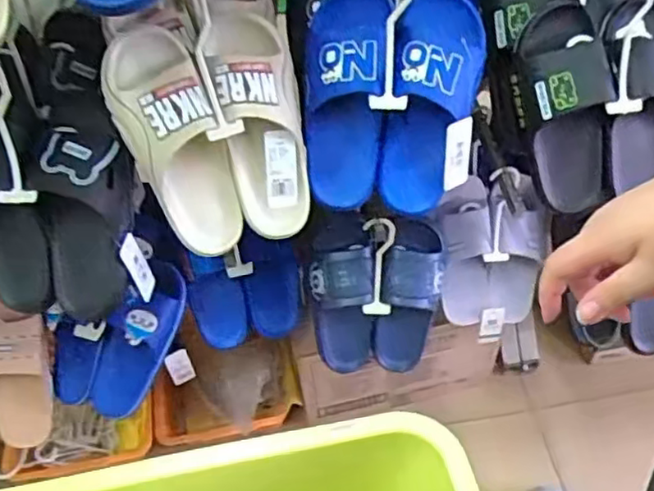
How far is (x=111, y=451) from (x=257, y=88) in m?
0.904

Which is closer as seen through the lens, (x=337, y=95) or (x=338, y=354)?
(x=337, y=95)

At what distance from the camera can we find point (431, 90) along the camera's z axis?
0.746 meters

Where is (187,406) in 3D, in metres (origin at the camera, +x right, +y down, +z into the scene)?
(-0.287, 0.331, 1.328)

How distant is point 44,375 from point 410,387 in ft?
2.439

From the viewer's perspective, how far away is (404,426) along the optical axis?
2.012ft

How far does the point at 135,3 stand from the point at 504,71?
1.431ft

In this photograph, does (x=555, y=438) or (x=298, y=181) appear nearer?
(x=298, y=181)

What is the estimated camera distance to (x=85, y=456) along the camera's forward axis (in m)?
1.307

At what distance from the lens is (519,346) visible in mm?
1461

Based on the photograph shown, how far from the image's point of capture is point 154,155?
28.90 inches

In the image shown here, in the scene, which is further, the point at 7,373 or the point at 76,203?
the point at 7,373

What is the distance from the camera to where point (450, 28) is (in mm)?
772

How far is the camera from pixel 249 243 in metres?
1.036

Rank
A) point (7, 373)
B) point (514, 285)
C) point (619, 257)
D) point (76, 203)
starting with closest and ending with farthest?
point (619, 257), point (76, 203), point (7, 373), point (514, 285)

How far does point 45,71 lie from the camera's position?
798 mm

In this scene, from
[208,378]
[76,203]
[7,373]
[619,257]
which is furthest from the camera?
[208,378]

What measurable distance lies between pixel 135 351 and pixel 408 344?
1.406 feet

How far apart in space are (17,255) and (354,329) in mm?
489

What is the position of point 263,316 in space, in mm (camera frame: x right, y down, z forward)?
(-106, 120, 1090)

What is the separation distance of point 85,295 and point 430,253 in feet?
1.651

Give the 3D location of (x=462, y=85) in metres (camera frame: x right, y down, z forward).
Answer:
(0.158, -0.185, 0.761)

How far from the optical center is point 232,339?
3.522ft
